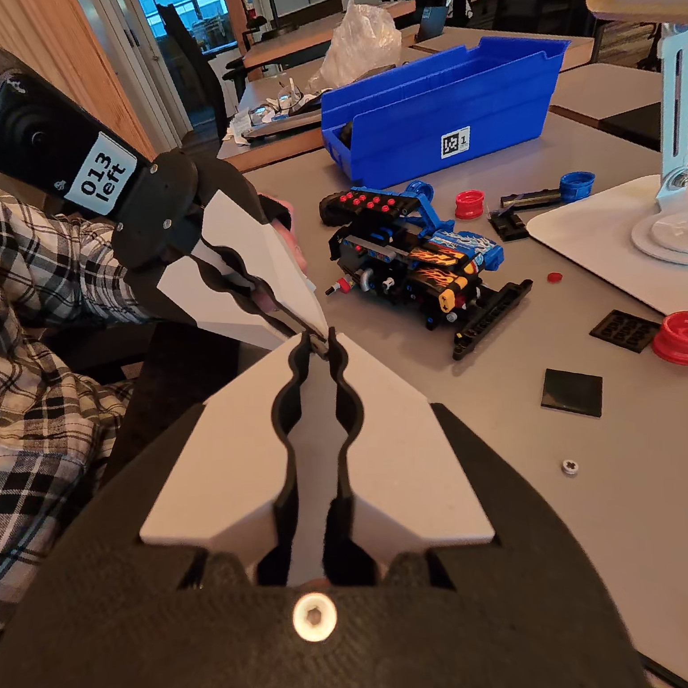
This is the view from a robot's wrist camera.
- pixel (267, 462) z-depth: 7.5 centimetres
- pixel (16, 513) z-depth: 19.8 centimetres
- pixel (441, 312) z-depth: 29.9 centimetres
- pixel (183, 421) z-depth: 8.4 centimetres
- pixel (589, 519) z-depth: 19.2 centimetres
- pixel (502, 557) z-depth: 6.0 centimetres
